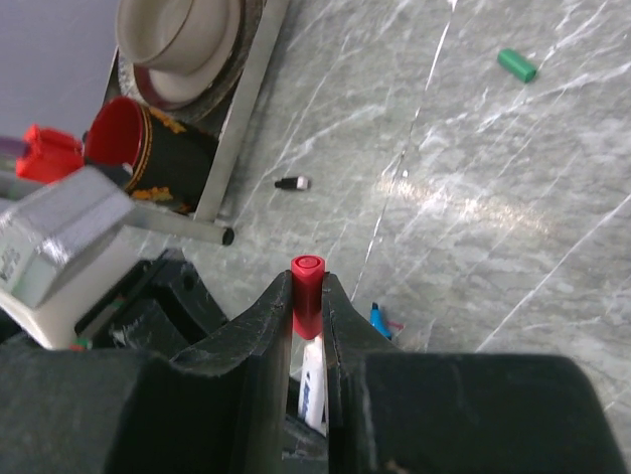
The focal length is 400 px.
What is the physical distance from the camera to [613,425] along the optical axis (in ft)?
0.774

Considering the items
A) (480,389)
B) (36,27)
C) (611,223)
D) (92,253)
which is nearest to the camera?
(480,389)

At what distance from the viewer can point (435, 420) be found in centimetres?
3.1

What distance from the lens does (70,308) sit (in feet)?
0.528

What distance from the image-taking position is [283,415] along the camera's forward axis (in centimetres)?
11.1

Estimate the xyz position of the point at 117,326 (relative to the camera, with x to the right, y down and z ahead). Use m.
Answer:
(-0.080, 0.036, 0.160)

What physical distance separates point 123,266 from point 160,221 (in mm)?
230

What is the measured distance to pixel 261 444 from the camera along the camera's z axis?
75mm

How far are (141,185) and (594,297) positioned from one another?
389 mm

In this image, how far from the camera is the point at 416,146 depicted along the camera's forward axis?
13.52 inches

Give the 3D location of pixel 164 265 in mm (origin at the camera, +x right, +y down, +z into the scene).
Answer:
(-74, 14, 194)

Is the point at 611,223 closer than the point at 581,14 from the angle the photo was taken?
Yes

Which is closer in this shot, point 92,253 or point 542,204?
point 92,253

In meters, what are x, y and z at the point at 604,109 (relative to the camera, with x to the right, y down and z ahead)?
(0.196, -0.087, 0.262)

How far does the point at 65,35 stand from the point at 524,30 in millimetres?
621

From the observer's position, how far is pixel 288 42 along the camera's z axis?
18.24 inches

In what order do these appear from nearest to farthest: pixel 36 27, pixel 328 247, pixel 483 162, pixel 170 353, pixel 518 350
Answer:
pixel 170 353, pixel 518 350, pixel 483 162, pixel 328 247, pixel 36 27

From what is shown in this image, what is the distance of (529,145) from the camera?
0.287 metres

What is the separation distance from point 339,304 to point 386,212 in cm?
25.2

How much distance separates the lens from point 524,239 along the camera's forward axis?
280mm

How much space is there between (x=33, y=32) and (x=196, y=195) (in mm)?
380

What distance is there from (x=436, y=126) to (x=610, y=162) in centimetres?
12.9

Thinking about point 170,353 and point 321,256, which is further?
point 321,256
